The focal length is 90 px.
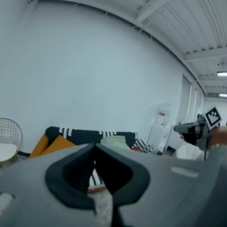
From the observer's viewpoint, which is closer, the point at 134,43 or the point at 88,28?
the point at 88,28

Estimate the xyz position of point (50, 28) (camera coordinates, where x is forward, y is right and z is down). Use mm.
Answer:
(704, -896, -1344)

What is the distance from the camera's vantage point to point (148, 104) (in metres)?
1.94

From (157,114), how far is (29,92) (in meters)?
2.69

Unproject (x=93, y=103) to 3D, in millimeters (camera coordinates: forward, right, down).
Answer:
(1363, -325, -171)

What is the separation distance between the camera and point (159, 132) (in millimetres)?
2032

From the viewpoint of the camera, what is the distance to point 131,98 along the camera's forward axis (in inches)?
66.18

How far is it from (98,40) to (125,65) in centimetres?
64.3

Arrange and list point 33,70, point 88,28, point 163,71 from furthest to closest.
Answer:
point 163,71
point 88,28
point 33,70

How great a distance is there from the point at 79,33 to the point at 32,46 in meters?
0.80

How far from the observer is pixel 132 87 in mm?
1634

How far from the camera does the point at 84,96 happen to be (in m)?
1.27

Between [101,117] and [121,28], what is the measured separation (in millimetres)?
1780

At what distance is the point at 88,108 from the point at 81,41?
1.13 meters

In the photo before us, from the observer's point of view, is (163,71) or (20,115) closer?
(20,115)

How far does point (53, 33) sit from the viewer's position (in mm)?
756

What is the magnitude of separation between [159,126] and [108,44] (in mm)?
2056

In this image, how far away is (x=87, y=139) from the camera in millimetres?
1396

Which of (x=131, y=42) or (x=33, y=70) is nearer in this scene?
(x=33, y=70)

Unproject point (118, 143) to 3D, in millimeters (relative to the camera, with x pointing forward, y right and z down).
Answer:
(1447, 90, 499)

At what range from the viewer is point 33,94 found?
88.6 cm

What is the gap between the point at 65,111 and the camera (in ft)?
3.89

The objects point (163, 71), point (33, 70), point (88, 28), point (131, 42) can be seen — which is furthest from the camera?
point (163, 71)
